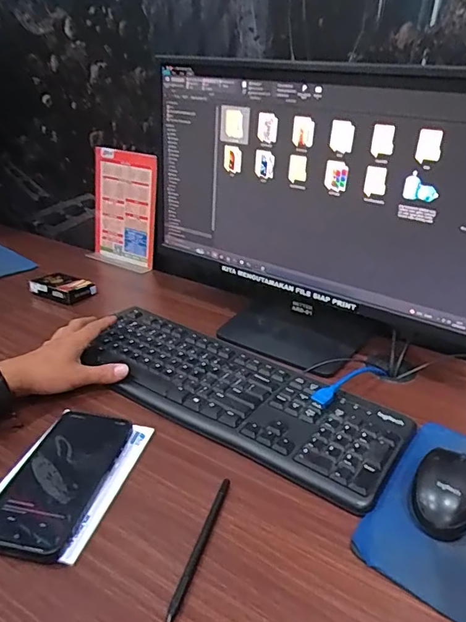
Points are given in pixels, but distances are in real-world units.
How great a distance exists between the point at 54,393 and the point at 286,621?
347 mm

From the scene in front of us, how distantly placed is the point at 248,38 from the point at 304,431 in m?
0.58

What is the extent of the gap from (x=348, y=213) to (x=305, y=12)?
0.936 feet

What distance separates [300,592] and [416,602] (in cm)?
8.9

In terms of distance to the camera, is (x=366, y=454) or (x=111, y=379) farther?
(x=111, y=379)

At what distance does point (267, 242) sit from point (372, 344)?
8.55 inches

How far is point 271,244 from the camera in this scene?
2.245 ft

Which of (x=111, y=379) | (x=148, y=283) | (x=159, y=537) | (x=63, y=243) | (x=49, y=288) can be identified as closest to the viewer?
(x=159, y=537)

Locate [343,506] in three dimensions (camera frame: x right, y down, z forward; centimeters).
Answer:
(10.1, 17.8, 43.2)

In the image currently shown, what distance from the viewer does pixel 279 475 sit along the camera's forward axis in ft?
1.52

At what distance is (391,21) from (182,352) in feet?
1.63

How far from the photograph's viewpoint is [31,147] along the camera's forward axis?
105.9cm

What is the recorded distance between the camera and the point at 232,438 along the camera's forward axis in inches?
19.65

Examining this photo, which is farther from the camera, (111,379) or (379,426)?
(111,379)

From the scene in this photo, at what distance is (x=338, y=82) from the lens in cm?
55.4

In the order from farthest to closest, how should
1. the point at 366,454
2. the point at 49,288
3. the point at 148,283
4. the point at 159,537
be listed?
1. the point at 148,283
2. the point at 49,288
3. the point at 366,454
4. the point at 159,537

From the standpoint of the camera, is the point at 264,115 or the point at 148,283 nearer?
the point at 264,115

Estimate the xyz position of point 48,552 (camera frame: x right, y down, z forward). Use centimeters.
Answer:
(-14.7, 19.3, 37.9)

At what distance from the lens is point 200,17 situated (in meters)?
0.74

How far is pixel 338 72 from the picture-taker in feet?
1.79

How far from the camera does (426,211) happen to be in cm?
53.9

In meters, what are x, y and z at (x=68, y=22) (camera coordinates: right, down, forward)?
(-0.318, -0.557, 0.916)

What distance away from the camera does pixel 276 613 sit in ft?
1.15
